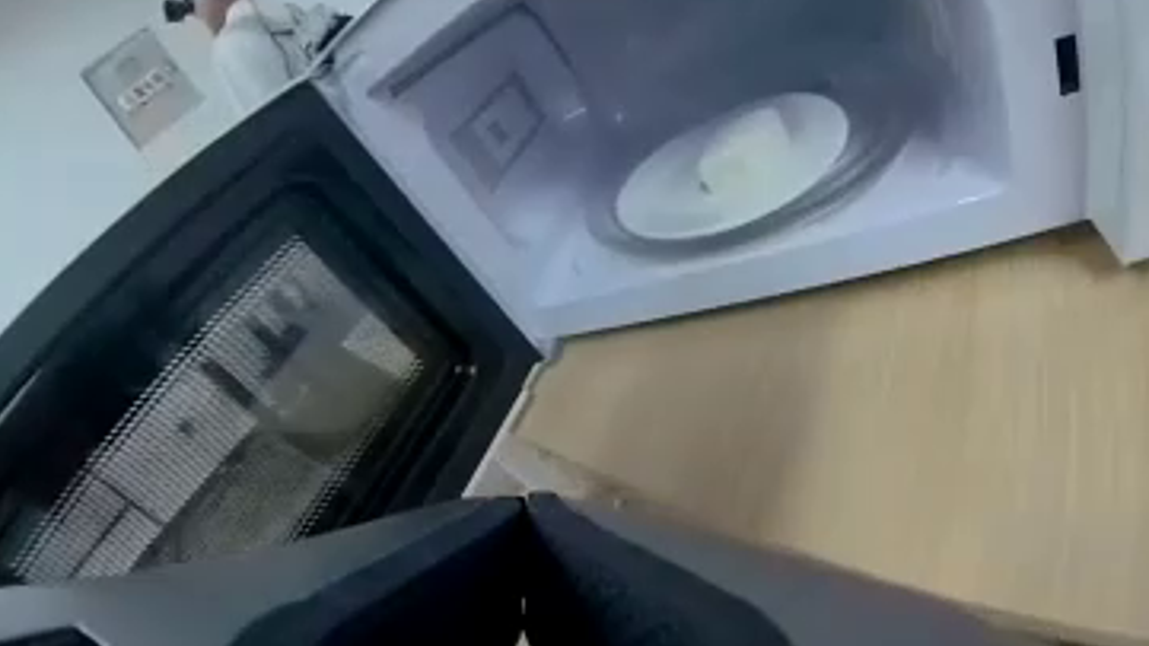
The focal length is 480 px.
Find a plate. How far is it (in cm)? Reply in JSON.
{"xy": [736, 170], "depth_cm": 26.7}
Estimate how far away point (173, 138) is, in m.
2.291
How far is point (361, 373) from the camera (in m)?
0.257
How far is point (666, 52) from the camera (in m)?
0.433
